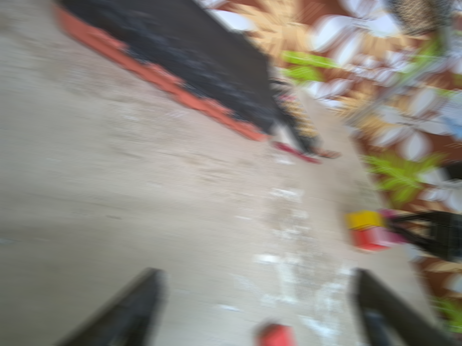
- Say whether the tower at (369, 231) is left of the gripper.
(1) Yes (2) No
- (2)
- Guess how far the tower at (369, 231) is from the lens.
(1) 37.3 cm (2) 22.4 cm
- (1)
